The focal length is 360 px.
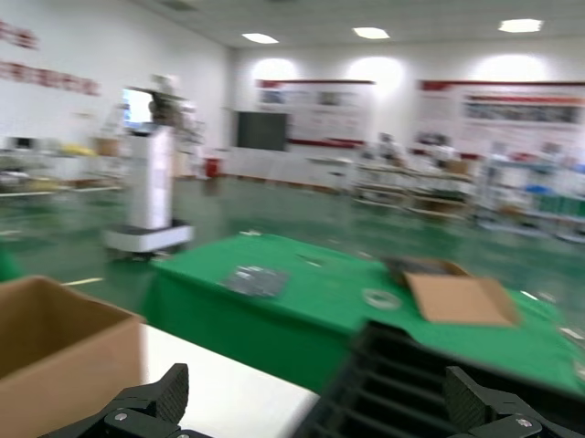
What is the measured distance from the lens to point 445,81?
627.7 centimetres

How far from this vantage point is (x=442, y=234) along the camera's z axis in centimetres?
498.5

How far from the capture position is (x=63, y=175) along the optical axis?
15.902 feet

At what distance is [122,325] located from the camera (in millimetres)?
444

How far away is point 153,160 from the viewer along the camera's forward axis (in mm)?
2941

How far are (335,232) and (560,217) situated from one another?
3.415 metres

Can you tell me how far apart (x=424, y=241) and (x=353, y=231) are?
0.901 m

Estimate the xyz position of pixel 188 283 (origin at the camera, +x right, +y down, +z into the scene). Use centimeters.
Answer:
(-31.8, 18.7, 107.6)

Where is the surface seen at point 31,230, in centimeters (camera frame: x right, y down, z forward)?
(-260.4, 8.9, 350.9)

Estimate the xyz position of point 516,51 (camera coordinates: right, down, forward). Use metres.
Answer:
(3.675, -2.812, 5.850)

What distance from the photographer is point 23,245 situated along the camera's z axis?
10.069 ft

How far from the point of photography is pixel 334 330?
0.876 metres

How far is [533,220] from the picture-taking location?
17.468ft

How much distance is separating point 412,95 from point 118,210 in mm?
5332

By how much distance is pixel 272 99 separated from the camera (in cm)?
736.2

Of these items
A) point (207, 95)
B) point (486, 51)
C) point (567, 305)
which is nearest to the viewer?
point (567, 305)

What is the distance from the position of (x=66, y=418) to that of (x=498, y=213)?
617.0 cm

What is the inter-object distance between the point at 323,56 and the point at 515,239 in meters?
4.807

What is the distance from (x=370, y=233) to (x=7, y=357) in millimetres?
4331

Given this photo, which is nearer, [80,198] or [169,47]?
[80,198]

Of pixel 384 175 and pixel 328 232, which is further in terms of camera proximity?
pixel 384 175

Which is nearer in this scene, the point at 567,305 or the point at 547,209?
the point at 567,305

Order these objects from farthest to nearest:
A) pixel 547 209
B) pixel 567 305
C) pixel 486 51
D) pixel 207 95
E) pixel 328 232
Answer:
pixel 207 95 > pixel 486 51 > pixel 547 209 > pixel 328 232 > pixel 567 305
